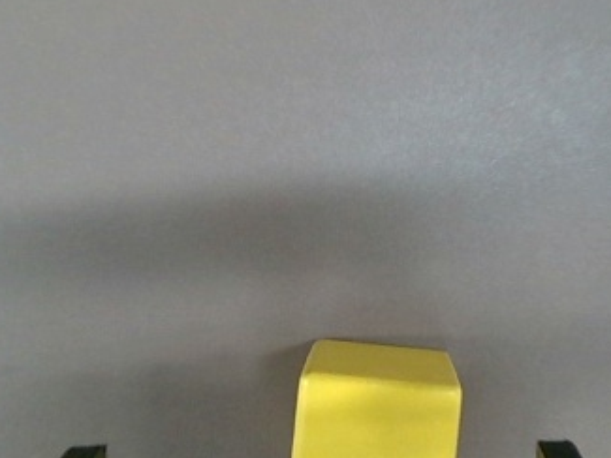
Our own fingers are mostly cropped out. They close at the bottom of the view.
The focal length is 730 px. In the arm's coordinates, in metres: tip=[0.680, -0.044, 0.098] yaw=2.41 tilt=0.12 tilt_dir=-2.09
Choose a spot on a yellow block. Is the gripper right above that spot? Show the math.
Yellow block: pixel (376, 410)
Spot straight below the gripper: (338, 387)
Offset right in the picture ~ 0.012 m
Offset up in the picture ~ -0.007 m
Picture right, in the arm's axes = (cos(yaw), sin(yaw)) = (cos(2.41), sin(2.41)) = (-0.744, 0.668)
Picture up, in the arm's axes = (-sin(yaw), cos(yaw)) = (-0.668, -0.744)
Move = offset right * picture right + offset up * picture up = 0.012 * (-0.744, 0.668) + (-0.007) * (-0.668, -0.744) = (-0.004, 0.013) m
Target = tip + move = (0.680, -0.044) + (-0.004, 0.013) = (0.676, -0.031) m
Distance to move = sqrt((-0.004)**2 + 0.013**2) = 0.014 m
Lined up (within 0.02 m)? 0.014 < 0.02, so yes
